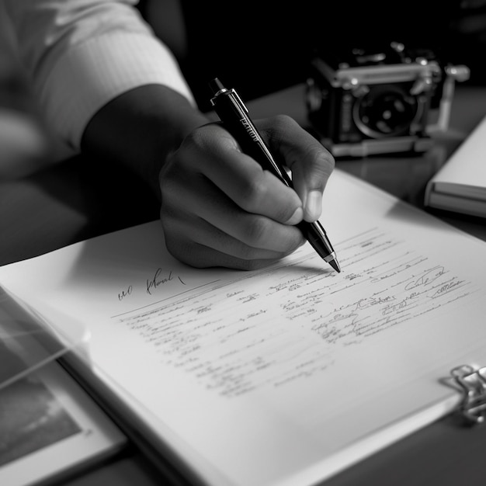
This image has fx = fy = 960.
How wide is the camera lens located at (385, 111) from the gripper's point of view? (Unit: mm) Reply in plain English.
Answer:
Width-wise, the camera lens located at (385, 111) comes in at 50 millimetres.
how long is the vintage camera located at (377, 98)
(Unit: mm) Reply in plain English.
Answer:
The estimated length of the vintage camera located at (377, 98) is 123 millimetres.
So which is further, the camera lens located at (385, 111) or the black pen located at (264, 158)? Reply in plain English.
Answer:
Between the black pen located at (264, 158) and the camera lens located at (385, 111), the one that lies farther from the camera is the camera lens.
